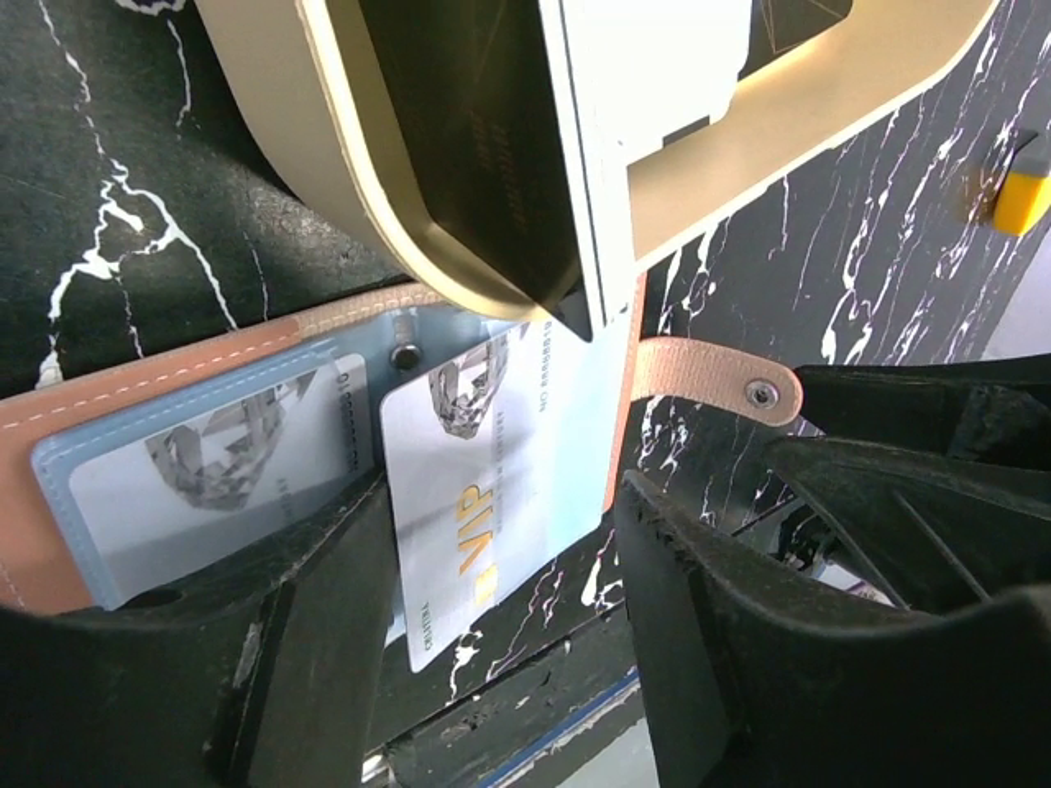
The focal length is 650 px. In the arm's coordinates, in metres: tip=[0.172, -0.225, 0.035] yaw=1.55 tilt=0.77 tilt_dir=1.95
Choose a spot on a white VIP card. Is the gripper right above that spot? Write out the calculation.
White VIP card: pixel (498, 439)
Going straight down, the gripper lands at: (475, 456)
Offset right in the image ≈ 0.007 m
Offset up in the image ≈ 0.001 m
Image right, in the arm's axes = (cos(yaw), sin(yaw)) = (cos(1.55), sin(1.55)) = (0.021, 1.000)
Image up, in the arm's axes = (-sin(yaw), cos(yaw)) = (-1.000, 0.021)
Move = offset right · image right + offset up · image up = 0.007 · (0.021, 1.000) + 0.001 · (-1.000, 0.021) = (-0.001, 0.007) m
New position = tip + move = (0.172, -0.225) + (-0.001, 0.007) = (0.171, -0.218) m
Distance to move = √((-0.001)² + 0.007²) = 0.007 m
Lined up (within 0.02 m)? 0.007 < 0.02, so yes
